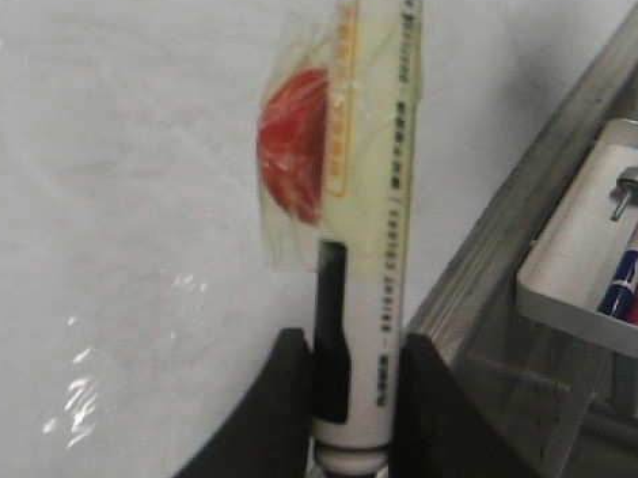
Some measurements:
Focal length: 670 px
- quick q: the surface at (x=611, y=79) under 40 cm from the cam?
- Yep
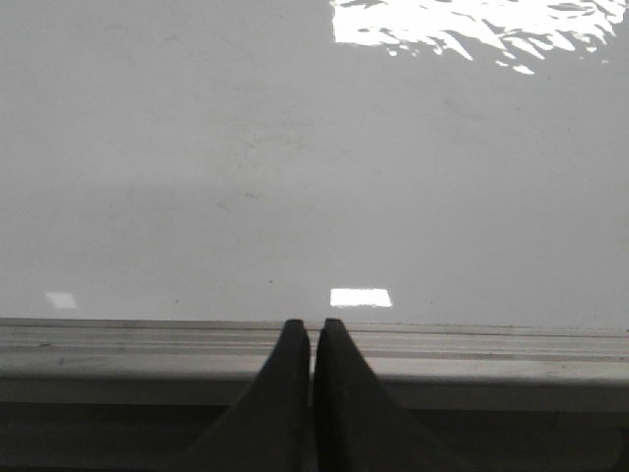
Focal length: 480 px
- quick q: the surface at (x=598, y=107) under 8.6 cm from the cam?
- Nope
